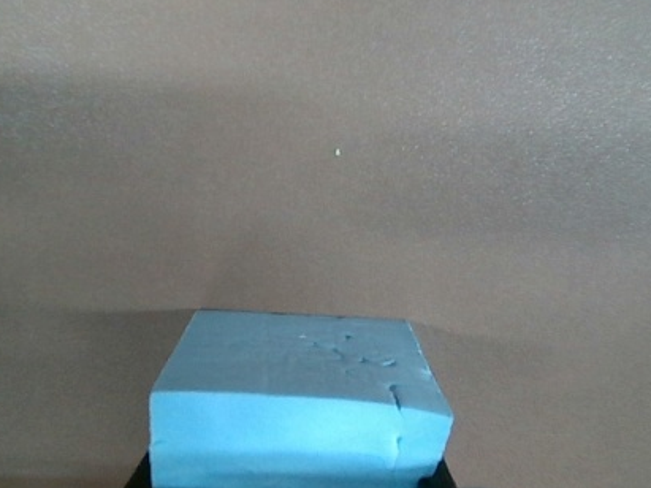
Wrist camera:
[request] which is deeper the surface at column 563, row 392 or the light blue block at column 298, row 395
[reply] The surface at column 563, row 392 is more distant.
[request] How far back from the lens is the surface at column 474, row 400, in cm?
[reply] Roughly 18.7 cm.
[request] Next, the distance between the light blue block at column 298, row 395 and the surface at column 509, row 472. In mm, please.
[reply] I'd say 104 mm.
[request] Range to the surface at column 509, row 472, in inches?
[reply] The depth is 7.6 in.
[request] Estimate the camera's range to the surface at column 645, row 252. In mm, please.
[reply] The camera is 178 mm from the surface at column 645, row 252.
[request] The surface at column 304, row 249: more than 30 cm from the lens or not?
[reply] No.
